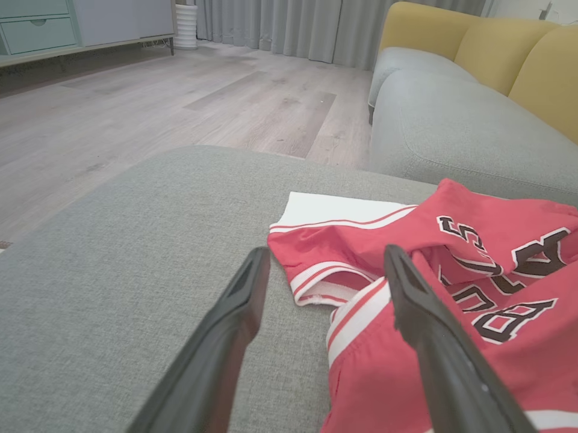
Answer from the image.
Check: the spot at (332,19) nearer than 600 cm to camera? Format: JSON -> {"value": true}
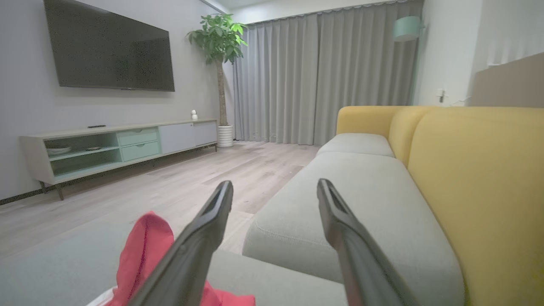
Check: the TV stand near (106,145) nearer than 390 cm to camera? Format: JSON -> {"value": true}
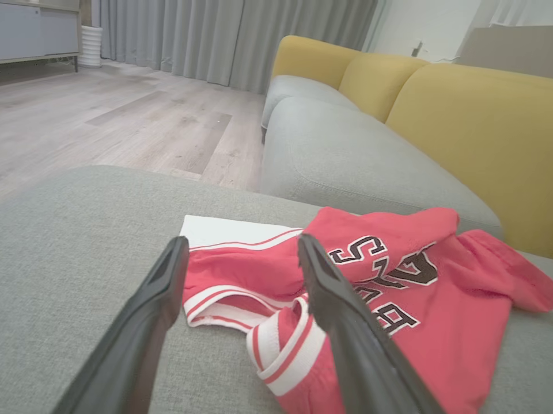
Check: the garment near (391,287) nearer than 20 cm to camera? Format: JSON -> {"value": false}
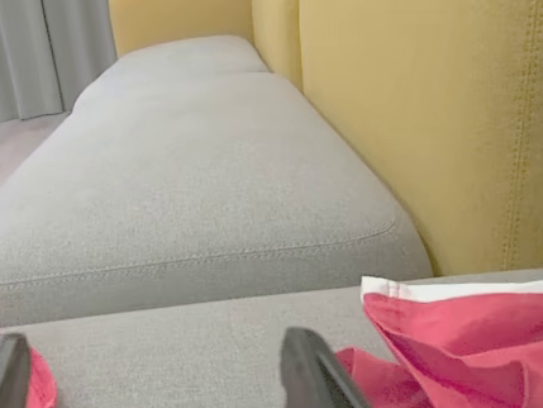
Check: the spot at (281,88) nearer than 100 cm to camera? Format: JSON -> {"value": false}
